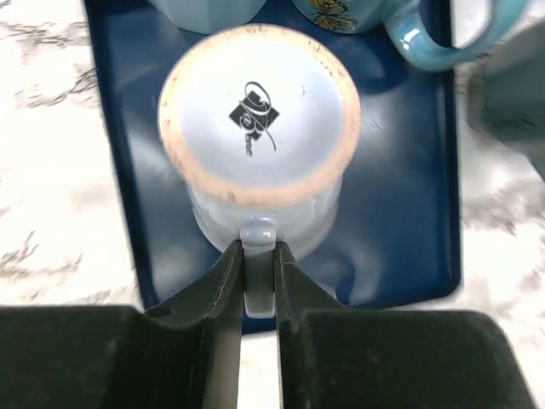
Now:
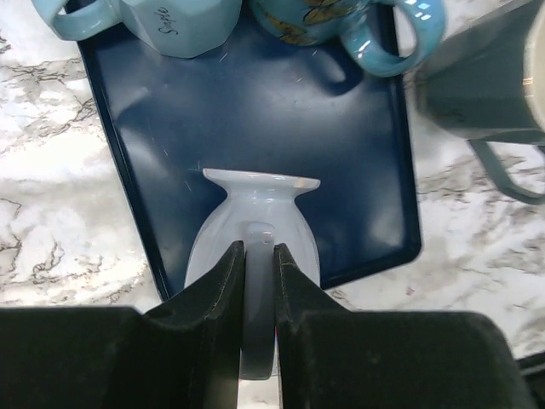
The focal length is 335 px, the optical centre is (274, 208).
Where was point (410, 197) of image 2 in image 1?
[450, 221]
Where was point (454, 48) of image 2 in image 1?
[527, 40]
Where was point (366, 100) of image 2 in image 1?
[408, 103]
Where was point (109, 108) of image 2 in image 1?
[112, 82]
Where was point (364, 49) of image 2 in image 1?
[412, 40]
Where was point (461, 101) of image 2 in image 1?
[533, 104]
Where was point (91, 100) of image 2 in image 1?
[93, 70]
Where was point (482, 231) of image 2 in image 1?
[533, 272]
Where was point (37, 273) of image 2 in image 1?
[7, 263]
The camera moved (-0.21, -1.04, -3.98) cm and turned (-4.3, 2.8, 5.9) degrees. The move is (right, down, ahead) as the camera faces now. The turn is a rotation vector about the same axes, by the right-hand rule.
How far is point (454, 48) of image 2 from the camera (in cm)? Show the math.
Match in image 1: (527, 40)
Lens distortion: small
Without the rotation = (527, 40) rotated by (4.3, -2.8, -5.9) degrees = (493, -11)
Shift in y = -11 − 48 = -59 px
Pixels from centre = -11 − 208 = -219 px
Depth = (focal length × move down − pixels from centre × move ahead) / shift = (335 × (-1.04) − (-219) × (-3.98)) / (-59) = (-348.4 − 871.62) / (-59) = -1220.02 / (-59) = 20.7 cm
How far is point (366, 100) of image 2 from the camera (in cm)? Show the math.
Match in image 1: (408, 103)
Lens distortion: small
Without the rotation = (408, 103) rotated by (4.3, -2.8, -5.9) degrees = (380, 64)
Shift in y = 64 − 100 = -36 px
Pixels from centre = 64 − 208 = -144 px
Depth = (focal length × move down − pixels from centre × move ahead) / shift = (335 × (-1.04) − (-144) × (-3.98)) / (-36) = (-348.4 − 573.12) / (-36) = -921.52 / (-36) = 25.6 cm
